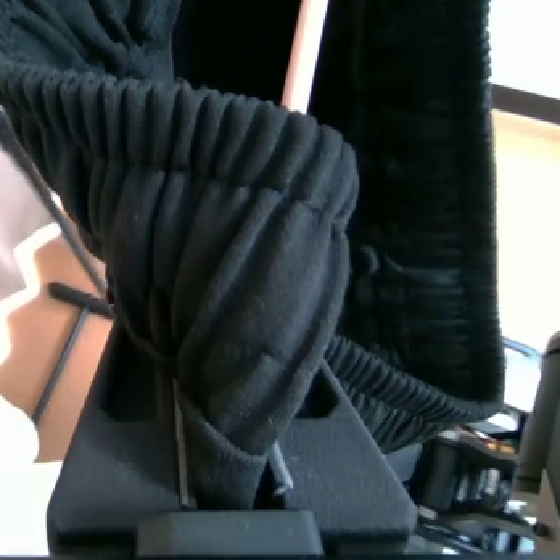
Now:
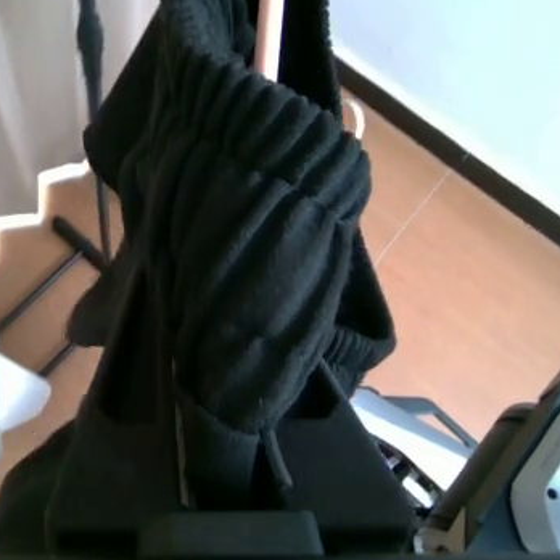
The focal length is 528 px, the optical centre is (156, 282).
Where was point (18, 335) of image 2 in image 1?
[56, 408]
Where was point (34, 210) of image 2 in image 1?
[23, 284]
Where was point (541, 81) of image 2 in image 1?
out of view
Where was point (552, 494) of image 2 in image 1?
out of view
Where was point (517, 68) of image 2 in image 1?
out of view
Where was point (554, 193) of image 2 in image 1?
[513, 70]
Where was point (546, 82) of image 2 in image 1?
out of view
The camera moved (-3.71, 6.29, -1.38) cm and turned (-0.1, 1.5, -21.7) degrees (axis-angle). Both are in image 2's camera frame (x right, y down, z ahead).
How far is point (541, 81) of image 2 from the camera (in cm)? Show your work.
Match in image 1: out of view, so can't triangulate
Depth ≈ 126.5 cm
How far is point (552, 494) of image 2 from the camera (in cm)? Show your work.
Match in image 1: out of view, so can't triangulate
Depth ≈ 39.8 cm
